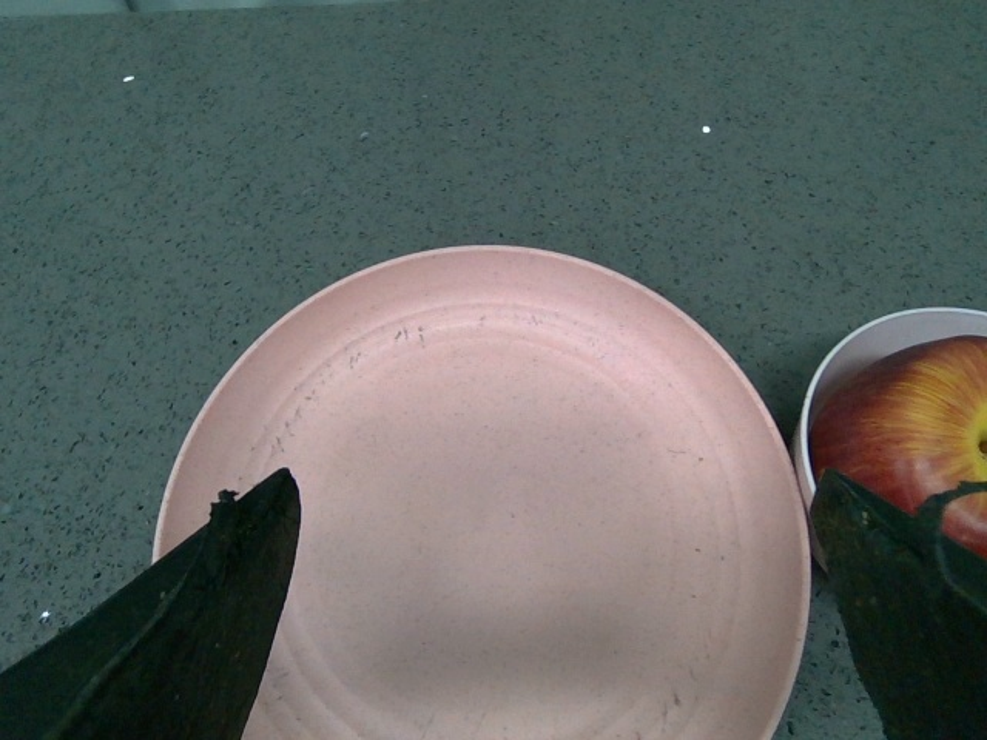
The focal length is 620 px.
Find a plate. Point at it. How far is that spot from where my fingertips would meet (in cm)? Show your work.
Where the fingertips would meet: pixel (554, 491), depth ~ 10.2 cm
Plate: pixel (552, 546), depth ~ 22.7 cm
Ahead = object depth - fingertip depth = 22.7 - 10.2 = 12.5 cm
Right of the fingertips ~ 1.2 cm
Down from the fingertips ~ 4.3 cm
Total distance = sqrt(ahead**2 + right**2 + down**2) = sqrt(12.5**2 + 1.2**2 + 4.3**2) = 13.3 cm
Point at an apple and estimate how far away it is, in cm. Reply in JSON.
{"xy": [902, 427], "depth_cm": 17.7}
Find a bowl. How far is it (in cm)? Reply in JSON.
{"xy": [892, 332], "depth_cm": 22.6}
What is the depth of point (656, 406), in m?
0.244
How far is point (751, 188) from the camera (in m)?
0.312
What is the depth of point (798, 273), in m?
0.288
